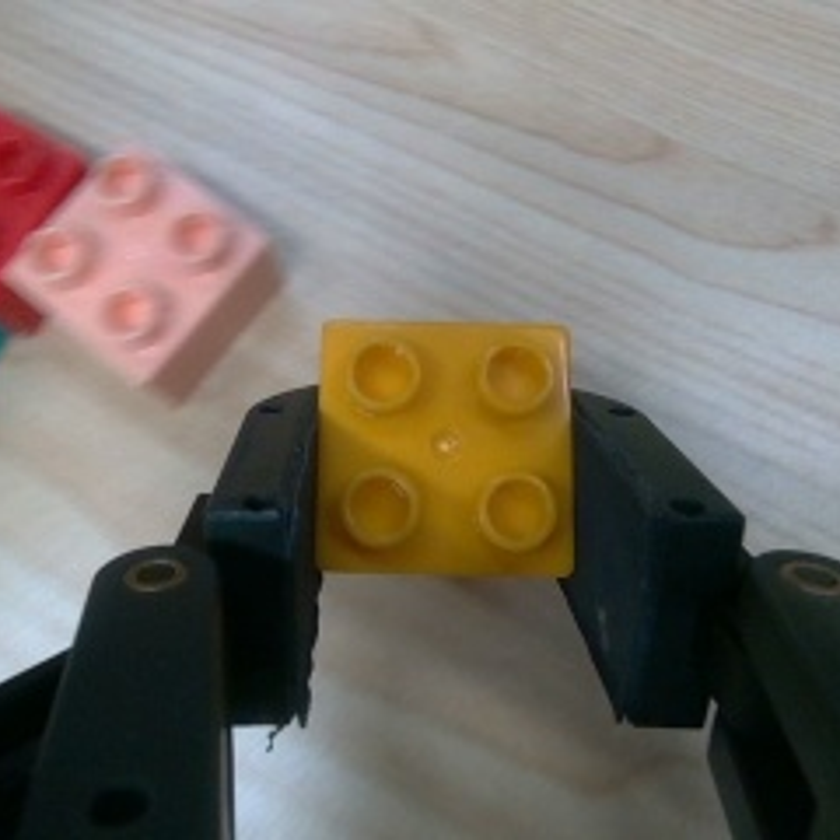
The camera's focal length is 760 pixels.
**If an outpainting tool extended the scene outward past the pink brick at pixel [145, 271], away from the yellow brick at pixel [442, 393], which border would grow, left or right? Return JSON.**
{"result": "left"}

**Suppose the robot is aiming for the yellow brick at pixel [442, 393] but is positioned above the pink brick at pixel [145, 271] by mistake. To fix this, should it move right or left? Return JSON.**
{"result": "right"}

